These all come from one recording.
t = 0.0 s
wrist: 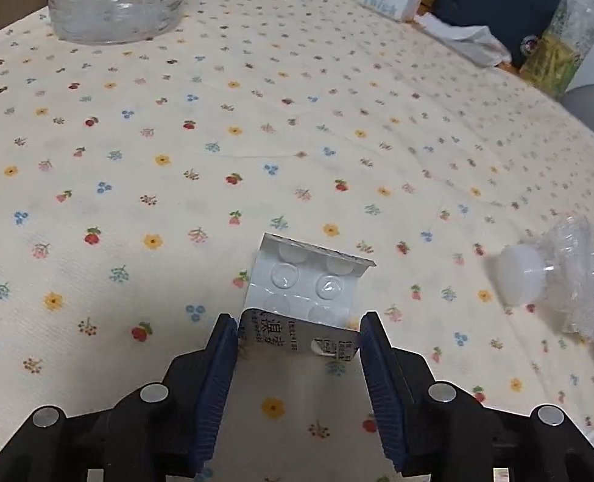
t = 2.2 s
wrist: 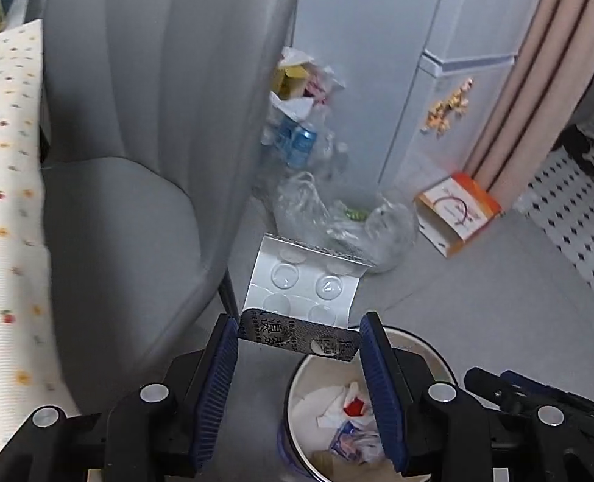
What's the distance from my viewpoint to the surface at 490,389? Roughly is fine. 230mm.
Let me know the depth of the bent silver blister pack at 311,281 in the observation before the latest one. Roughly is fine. 129mm.
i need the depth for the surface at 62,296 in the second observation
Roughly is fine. 445mm.
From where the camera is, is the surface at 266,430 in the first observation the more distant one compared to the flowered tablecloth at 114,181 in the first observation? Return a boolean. False
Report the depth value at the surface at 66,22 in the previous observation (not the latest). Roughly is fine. 213mm.
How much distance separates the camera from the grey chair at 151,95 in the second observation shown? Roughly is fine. 523mm.
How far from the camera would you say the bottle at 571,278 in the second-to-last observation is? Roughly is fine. 156mm.
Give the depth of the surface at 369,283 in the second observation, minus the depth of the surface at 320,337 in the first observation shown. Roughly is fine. 922mm.
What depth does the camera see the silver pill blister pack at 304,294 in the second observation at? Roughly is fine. 133mm.
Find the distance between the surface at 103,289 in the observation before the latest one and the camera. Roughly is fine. 126mm.
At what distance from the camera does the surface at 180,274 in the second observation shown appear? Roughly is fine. 495mm.
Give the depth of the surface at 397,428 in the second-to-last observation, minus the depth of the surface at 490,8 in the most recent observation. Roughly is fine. -572mm.
